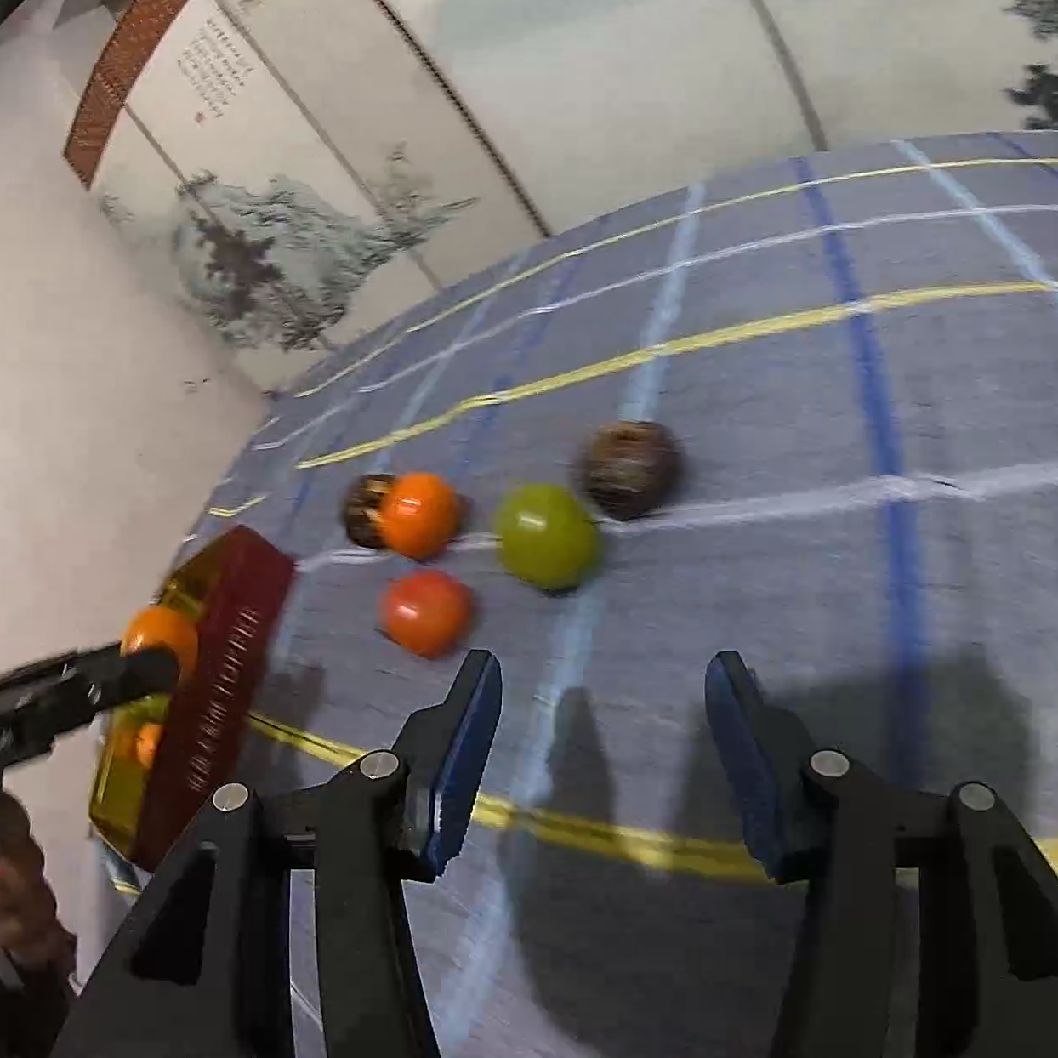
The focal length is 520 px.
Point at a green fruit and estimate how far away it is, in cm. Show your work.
Pixel: (545, 533)
Endpoints: (537, 483), (557, 589)
Span in the image = sqrt((557 - 537)^2 + (589 - 483)^2) = 108 px
Actual span ≈ 3.6 cm
Distance = focal length * actual span / span in the image = 520 * 3.6 / 108 = 17.3 cm
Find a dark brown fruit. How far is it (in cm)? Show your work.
Pixel: (630, 461)
Endpoints: (594, 501), (668, 430)
Span in the image = sqrt((668 - 594)^2 + (501 - 430)^2) = 103 px
Actual span ≈ 3.8 cm
Distance = focal length * actual span / span in the image = 520 * 3.8 / 103 = 19.2 cm
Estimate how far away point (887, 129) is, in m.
0.505
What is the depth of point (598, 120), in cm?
63.0
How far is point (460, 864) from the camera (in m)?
0.136
